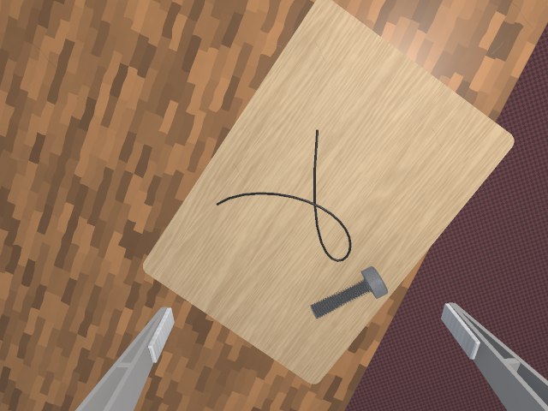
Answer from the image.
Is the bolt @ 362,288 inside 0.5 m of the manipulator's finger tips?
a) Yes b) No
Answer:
a
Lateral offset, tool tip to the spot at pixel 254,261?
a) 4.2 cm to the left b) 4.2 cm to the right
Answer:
a
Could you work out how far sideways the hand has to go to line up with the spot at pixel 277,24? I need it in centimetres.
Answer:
1.1 cm to the left
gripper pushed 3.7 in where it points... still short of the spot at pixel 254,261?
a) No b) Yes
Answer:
b
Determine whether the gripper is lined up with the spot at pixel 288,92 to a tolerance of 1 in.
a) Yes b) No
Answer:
b
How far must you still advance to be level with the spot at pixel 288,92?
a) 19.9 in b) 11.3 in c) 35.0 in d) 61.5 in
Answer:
b
